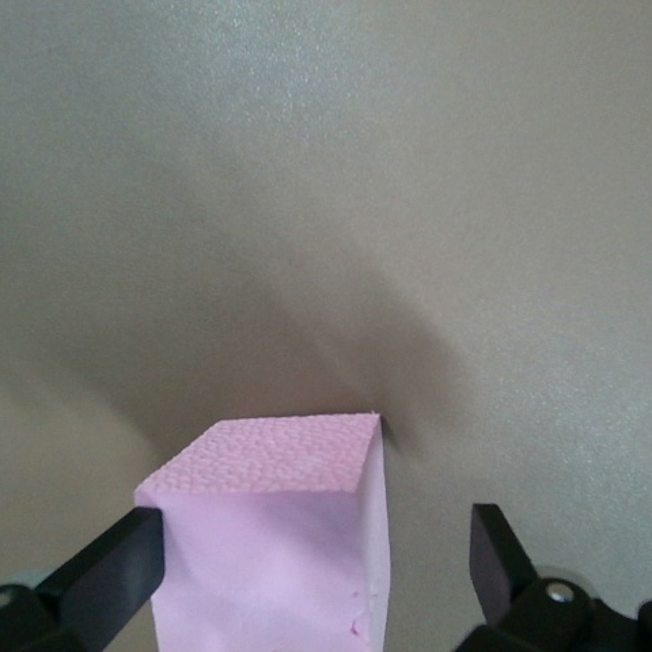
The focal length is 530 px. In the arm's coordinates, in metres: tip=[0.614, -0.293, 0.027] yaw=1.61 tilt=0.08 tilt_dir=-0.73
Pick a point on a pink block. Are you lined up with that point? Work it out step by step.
Pink block: pixel (272, 503)
Where the gripper would land: (317, 530)
Offset right in the picture ≈ -0.008 m
Offset up in the picture ≈ 0.022 m
Picture right, in the arm's axes = (cos(yaw), sin(yaw)) = (cos(1.61), sin(1.61)) = (-0.039, 0.999)
Picture up, in the arm's axes = (-sin(yaw), cos(yaw)) = (-0.999, -0.039)
Move = offset right · picture right + offset up · picture up = -0.008 · (-0.039, 0.999) + 0.022 · (-0.999, -0.039) = (-0.022, -0.009) m
Goal = tip + move = (0.614, -0.293) + (-0.022, -0.009) = (0.592, -0.302) m
Distance to move = √((-0.022)² + (-0.009)²) = 0.024 m
Lined up (within 0.02 m)? 0.024 ≥ 0.02, so no
